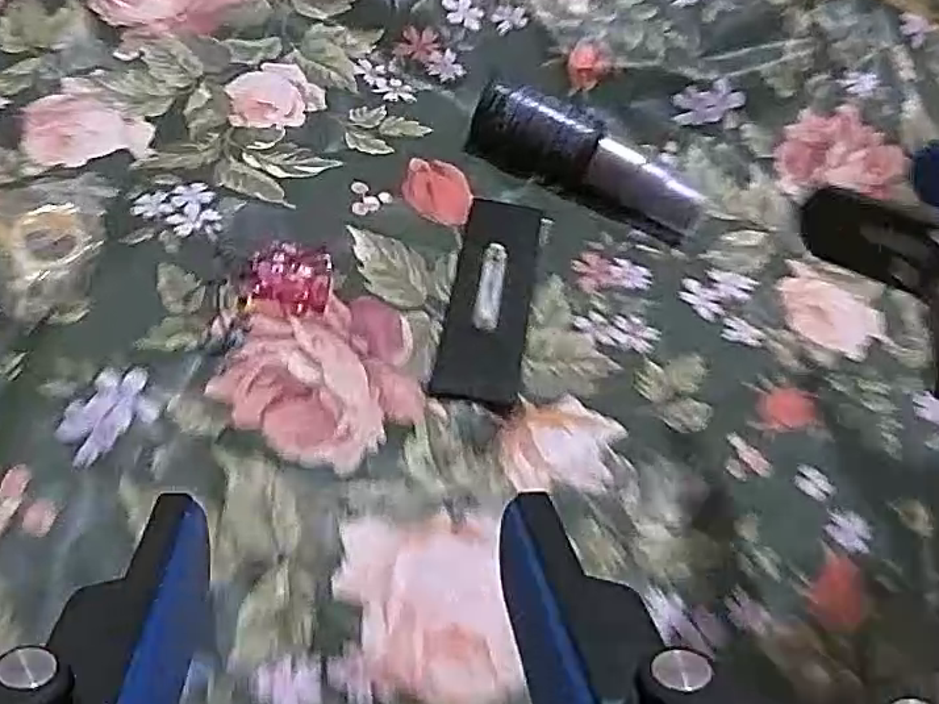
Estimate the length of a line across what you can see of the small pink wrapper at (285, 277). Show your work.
Actual size ≈ 2.4 cm
Endpoints: (249, 270), (332, 287)
Size in pixels = √((332 - 249)² + (287 - 270)²) = 85 px
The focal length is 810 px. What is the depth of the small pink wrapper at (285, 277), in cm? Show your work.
Depth = focal length · actual size / size in pixels = 810 · 2.4 / 85 = 22.9 cm
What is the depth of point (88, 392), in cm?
20.4
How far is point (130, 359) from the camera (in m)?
0.21
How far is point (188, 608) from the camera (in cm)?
10.5
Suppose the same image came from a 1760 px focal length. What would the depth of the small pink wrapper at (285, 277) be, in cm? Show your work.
Depth = focal length · actual size / size in pixels = 1760 · 2.4 / 85 = 49.7 cm
